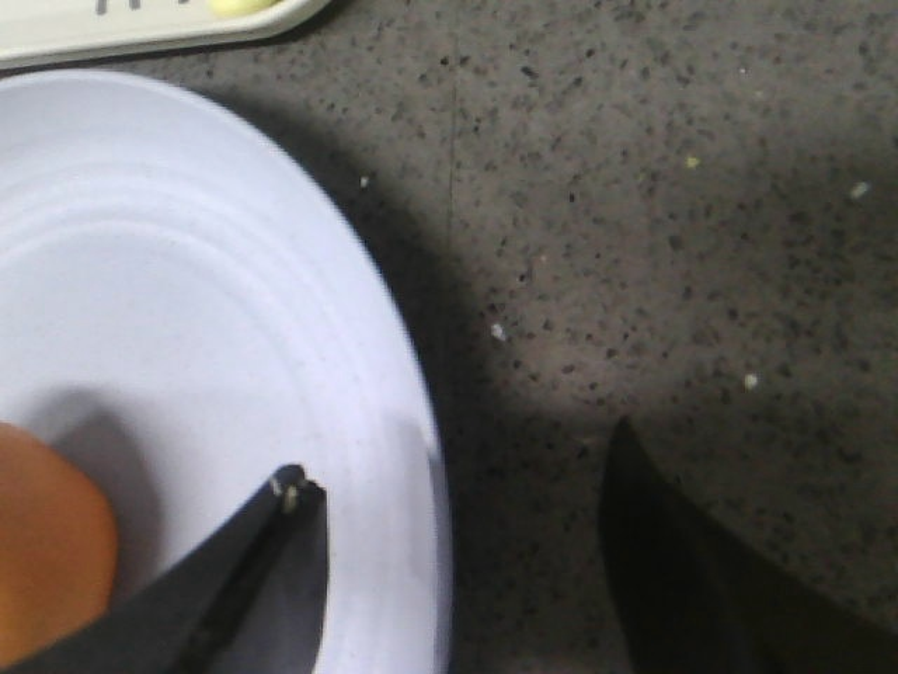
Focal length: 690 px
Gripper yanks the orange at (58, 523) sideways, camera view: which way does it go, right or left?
Right
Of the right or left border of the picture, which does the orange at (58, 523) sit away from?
Right
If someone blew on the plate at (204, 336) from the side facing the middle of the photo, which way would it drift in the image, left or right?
Left
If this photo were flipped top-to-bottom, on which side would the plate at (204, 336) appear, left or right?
Left
